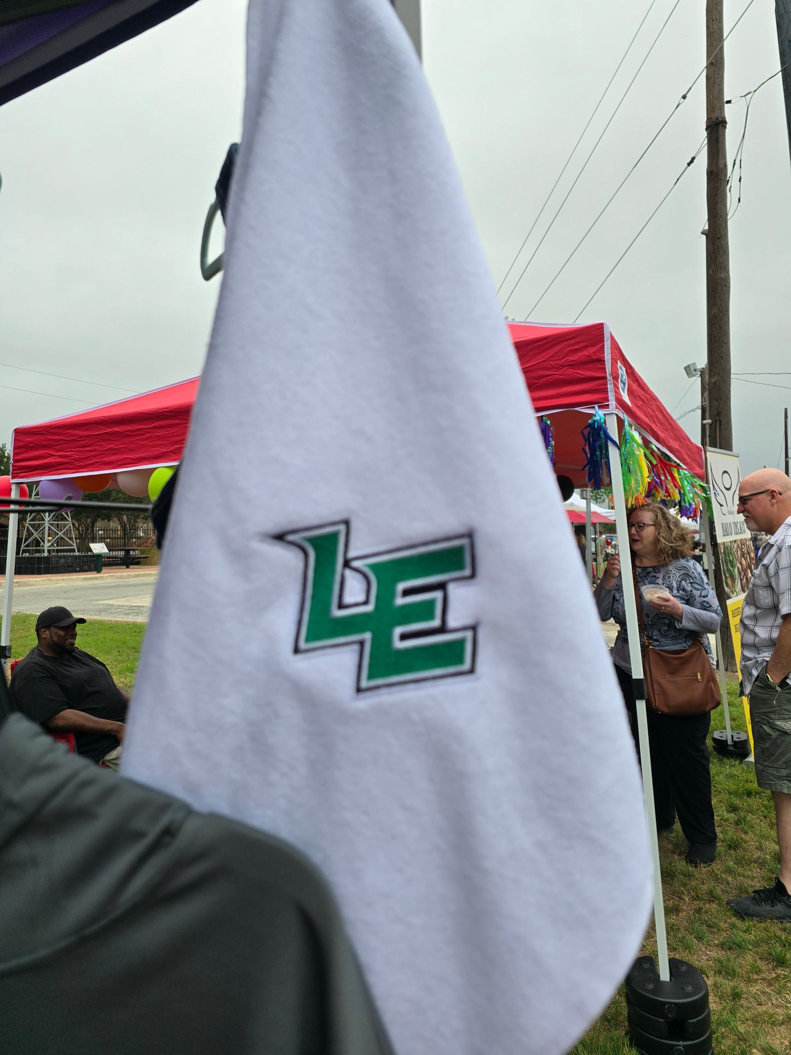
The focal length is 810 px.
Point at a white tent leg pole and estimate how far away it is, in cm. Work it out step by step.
Pixel: (640, 705)
Edges: (611, 414), (665, 979)
Size in pixels = √((665 - 611)² + (979 - 414)²) = 568 px
Actual size ≈ 189.2 cm
Distance = focal length · actual size / size in pixels = 810 · 189.2 / 568 = 269.8 cm
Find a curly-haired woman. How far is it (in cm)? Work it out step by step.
Pixel: (670, 633)
Edges: (647, 506), (695, 864)
Size in pixels = √((695 - 647)² + (864 - 506)²) = 361 px
Actual size ≈ 158.4 cm
Distance = focal length · actual size / size in pixels = 810 · 158.4 / 361 = 355.4 cm
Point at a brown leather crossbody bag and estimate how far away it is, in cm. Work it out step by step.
Pixel: (677, 675)
Edges: (632, 565), (703, 713)
Size in pixels = √((703 - 632)² + (713 - 565)²) = 164 px
Actual size ≈ 69.9 cm
Distance = focal length · actual size / size in pixels = 810 · 69.9 / 164 = 345.2 cm
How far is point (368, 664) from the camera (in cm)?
103.8
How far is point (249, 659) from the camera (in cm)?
105.2
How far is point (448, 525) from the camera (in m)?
1.036
